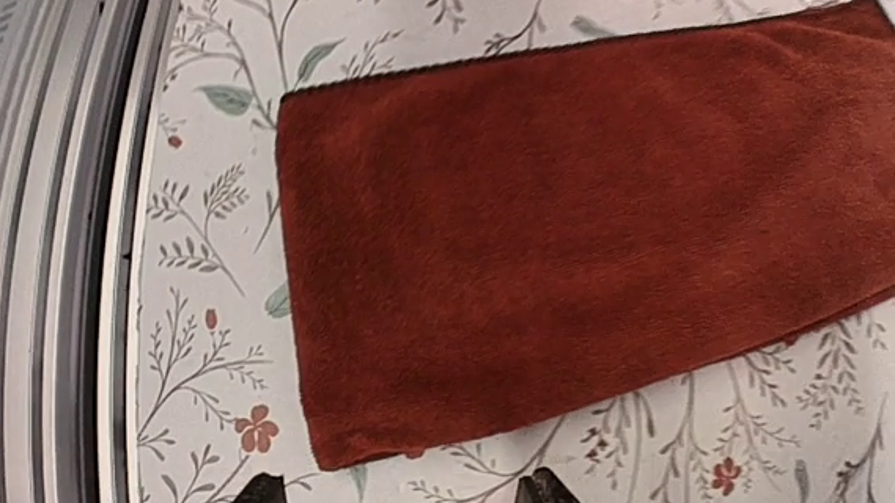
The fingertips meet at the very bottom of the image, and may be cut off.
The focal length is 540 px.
Q1. Does the extended centerline of the gripper come within 0.9 inches of the towel @ (534, 234)? Yes or no?
A1. no

Q2. What's the along-axis gap between the gripper tips and the towel @ (534, 234) in inches?
A2. 4.3

